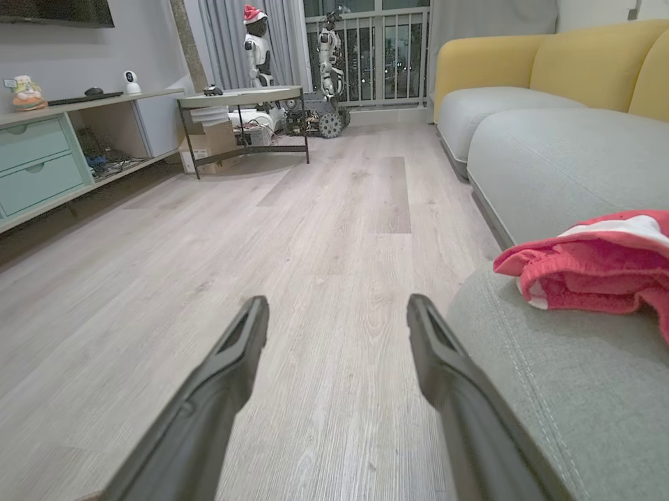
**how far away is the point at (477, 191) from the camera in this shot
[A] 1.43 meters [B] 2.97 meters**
A

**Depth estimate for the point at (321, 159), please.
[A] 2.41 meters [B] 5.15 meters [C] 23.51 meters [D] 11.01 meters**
A

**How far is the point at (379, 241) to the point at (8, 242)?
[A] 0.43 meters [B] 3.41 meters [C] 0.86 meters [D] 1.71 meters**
D

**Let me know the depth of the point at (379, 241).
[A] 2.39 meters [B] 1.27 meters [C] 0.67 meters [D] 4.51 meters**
B

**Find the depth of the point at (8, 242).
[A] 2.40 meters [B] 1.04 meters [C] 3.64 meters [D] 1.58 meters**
D

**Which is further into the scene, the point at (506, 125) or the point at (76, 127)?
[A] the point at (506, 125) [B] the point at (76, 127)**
B

